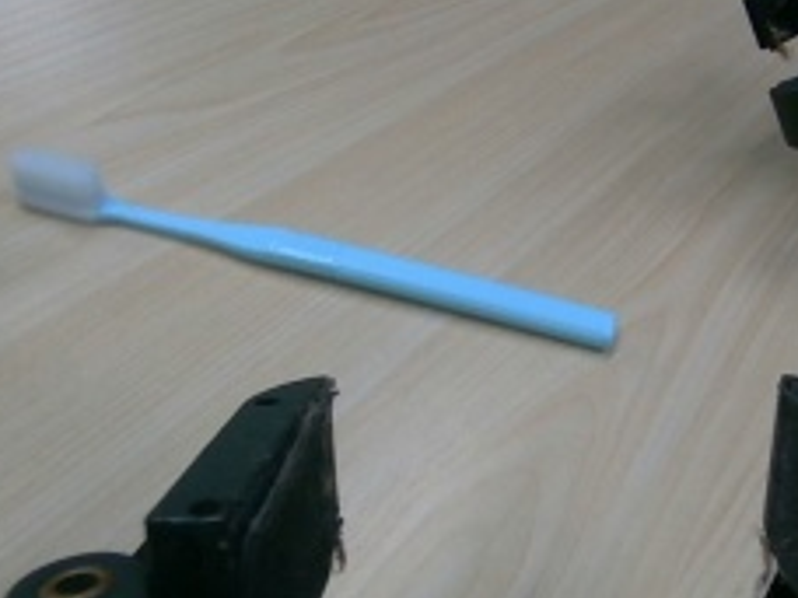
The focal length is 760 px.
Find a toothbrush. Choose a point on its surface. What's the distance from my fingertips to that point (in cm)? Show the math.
Where the fingertips would meet: pixel (562, 418), depth ~ 11.2 cm
Toothbrush: pixel (57, 180), depth ~ 22.6 cm
Ahead = object depth - fingertip depth = 22.6 - 11.2 = 11.4 cm
Right of the fingertips ~ -14.0 cm
Down from the fingertips ~ -6.4 cm
Distance = sqrt(ahead**2 + right**2 + down**2) = sqrt(11.4**2 + (-14.0)**2 + (-6.4)**2) = 19.2 cm
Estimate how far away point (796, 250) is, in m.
0.28
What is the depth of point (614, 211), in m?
0.28
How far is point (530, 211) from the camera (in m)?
0.27
